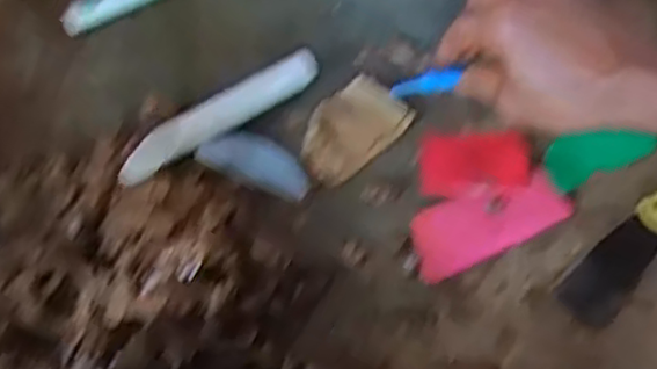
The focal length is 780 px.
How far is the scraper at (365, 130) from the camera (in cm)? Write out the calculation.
Edge pixels: (311, 176), (403, 101)
Real span ≈ 8.4 cm
Apparent span = √((403 - 311)² + (176 - 101)²) = 119 px
Distance from the camera = focal length · real span / apparent span = 780 · 8.4 / 119 = 55.1 cm
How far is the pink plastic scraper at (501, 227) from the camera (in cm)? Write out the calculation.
Edge pixels: (419, 269), (572, 202)
Real span ≈ 11.4 cm
Apparent span = √((572 - 419)² + (269 - 202)²) = 167 px
Distance from the camera = focal length · real span / apparent span = 780 · 11.4 / 167 = 53.2 cm
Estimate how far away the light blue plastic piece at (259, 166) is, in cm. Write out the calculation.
Edge pixels: (198, 147), (308, 192)
Real span ≈ 8.1 cm
Apparent span = √((308 - 198)² + (192 - 147)²) = 119 px
Distance from the camera = focal length · real span / apparent span = 780 · 8.1 / 119 = 53.1 cm
